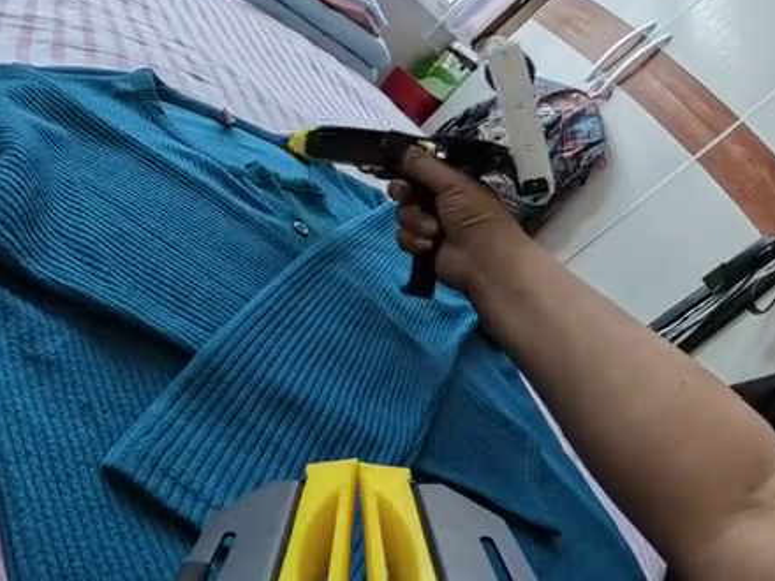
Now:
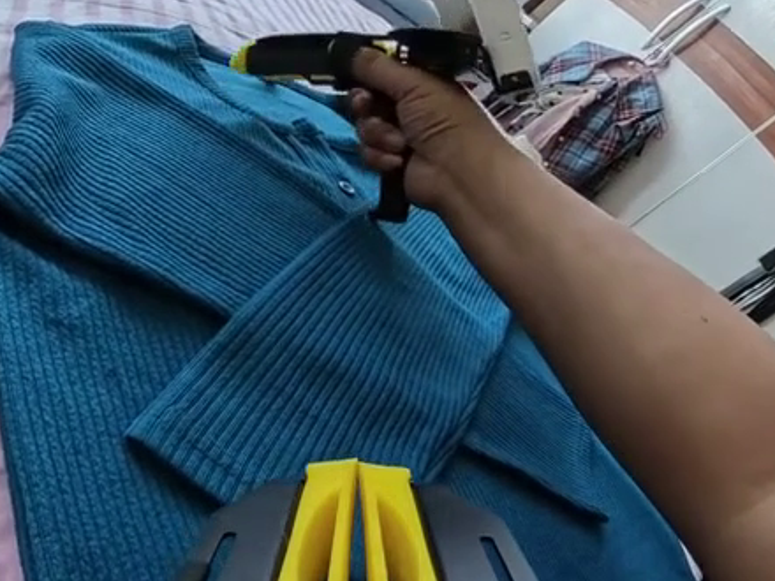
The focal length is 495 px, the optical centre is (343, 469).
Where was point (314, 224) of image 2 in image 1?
[271, 263]
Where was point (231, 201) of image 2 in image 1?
[193, 243]
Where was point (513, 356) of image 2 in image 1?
[463, 383]
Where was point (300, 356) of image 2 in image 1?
[261, 389]
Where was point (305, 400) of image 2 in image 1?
[267, 429]
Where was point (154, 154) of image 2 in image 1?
[120, 197]
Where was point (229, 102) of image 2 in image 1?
[188, 145]
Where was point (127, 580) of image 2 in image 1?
out of view
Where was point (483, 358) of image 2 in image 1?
[434, 386]
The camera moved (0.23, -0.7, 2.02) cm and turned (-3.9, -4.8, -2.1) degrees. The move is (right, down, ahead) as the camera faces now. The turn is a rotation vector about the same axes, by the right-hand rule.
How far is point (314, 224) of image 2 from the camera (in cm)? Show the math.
Same point in image 1: (271, 263)
Lens distortion: too large to triangulate
Depth ≈ 40.5 cm
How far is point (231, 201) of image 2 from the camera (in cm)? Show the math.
Same point in image 1: (193, 243)
Lens distortion: too large to triangulate
Depth ≈ 35.1 cm
